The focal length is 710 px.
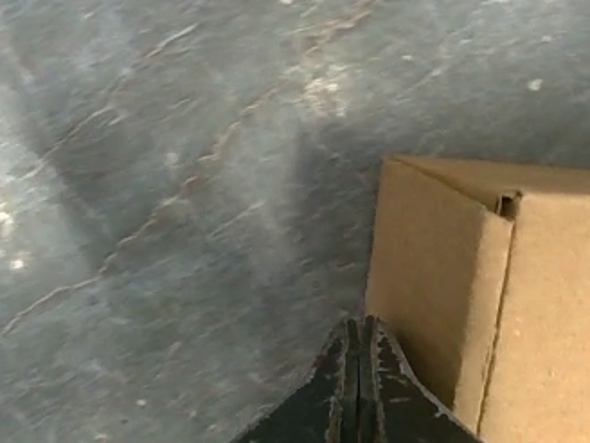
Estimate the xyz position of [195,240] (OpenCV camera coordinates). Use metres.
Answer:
(-0.021, 0.004, 0.154)

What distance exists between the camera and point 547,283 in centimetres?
11.5

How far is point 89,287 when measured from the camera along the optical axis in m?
0.151

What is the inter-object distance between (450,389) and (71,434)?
87 millimetres

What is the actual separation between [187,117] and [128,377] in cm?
5.8

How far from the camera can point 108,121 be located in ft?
0.470

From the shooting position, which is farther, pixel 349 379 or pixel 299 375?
pixel 299 375

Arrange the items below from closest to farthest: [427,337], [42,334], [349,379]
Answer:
[349,379]
[427,337]
[42,334]

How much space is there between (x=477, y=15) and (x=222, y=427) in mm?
112

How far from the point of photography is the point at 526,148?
0.552 ft

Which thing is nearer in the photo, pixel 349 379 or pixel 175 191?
pixel 349 379

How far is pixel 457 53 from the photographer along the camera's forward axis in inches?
6.19

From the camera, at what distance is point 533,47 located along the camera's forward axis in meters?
0.162

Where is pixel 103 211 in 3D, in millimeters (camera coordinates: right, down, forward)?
(-38, -2, 147)

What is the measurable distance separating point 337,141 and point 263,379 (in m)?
0.058

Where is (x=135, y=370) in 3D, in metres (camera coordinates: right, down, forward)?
(-0.035, 0.033, 0.158)

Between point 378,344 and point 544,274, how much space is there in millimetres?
32

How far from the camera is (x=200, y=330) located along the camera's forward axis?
159 mm

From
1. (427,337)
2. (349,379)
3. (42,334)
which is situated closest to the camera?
(349,379)

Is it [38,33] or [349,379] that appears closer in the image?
[349,379]

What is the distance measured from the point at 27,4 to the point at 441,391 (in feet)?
0.336

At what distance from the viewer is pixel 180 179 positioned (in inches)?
5.89

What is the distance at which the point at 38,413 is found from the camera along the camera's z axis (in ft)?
0.508
